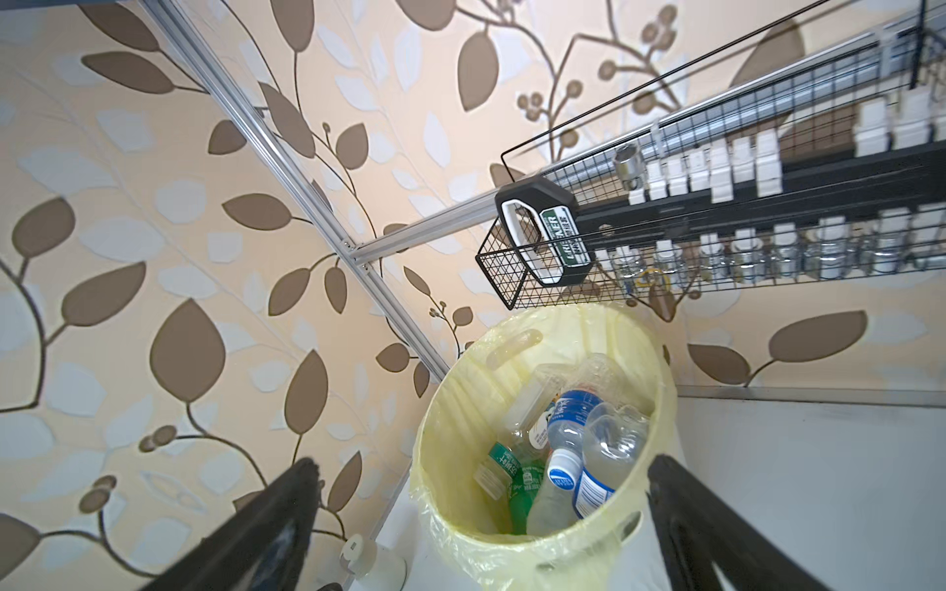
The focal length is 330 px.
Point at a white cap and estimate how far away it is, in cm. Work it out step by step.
Pixel: (563, 471)
Endpoints: (558, 486), (570, 450)
Apparent size = sqrt((570 - 558)**2 + (486 - 450)**2) = 38 px
Physical size ~ 3.8 cm
Depth = focal length * physical size / apparent size = 330 * 3.8 / 38 = 33.0 cm
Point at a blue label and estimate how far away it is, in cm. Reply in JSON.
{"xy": [576, 403], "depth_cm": 36.2}
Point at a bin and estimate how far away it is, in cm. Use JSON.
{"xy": [569, 559], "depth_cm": 23.6}
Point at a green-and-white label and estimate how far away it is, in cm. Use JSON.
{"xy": [500, 454], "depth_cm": 44.7}
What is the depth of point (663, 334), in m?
0.540
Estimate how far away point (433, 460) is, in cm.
37.3
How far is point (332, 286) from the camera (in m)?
0.745
